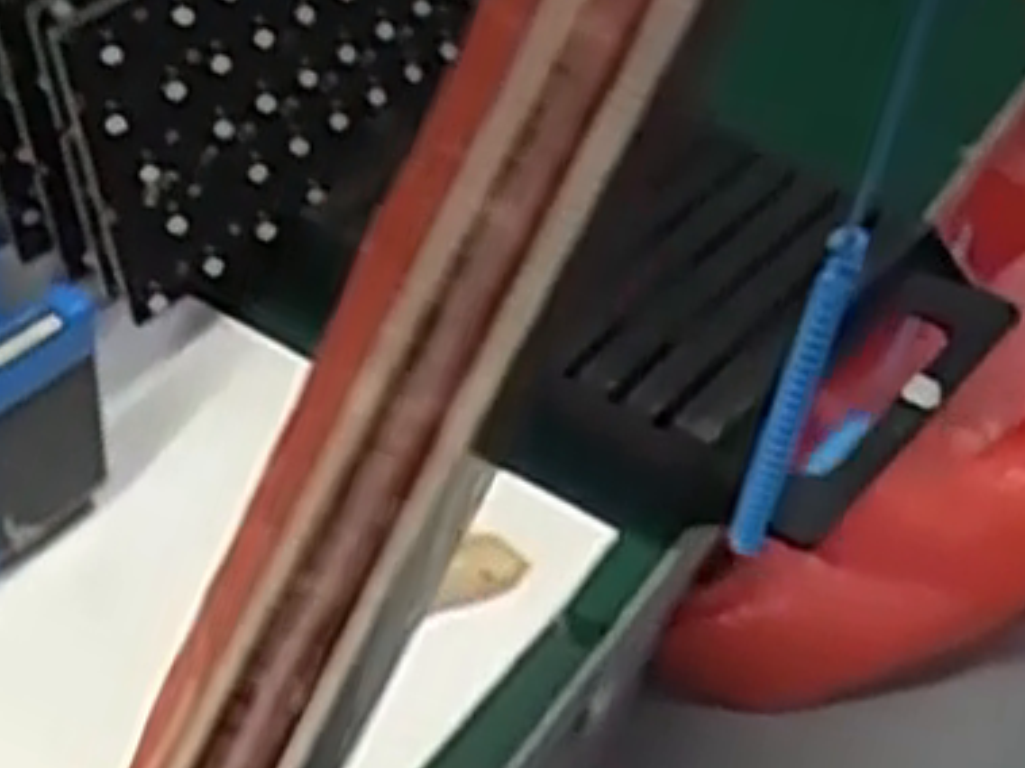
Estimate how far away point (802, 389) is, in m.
0.467
